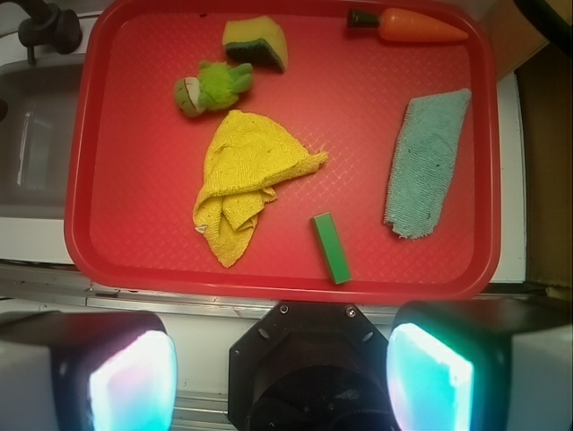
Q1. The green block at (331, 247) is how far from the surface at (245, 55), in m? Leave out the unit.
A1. 0.198

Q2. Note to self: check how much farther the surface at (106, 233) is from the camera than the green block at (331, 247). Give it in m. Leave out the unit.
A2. 0.041

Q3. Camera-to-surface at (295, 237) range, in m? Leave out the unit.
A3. 0.282

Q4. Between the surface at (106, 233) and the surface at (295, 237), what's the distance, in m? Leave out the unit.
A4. 0.191

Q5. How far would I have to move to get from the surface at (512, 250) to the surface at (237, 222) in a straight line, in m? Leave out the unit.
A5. 0.270

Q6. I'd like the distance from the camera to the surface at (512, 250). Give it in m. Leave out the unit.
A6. 0.276

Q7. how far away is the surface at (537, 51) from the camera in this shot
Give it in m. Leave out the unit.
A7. 0.228

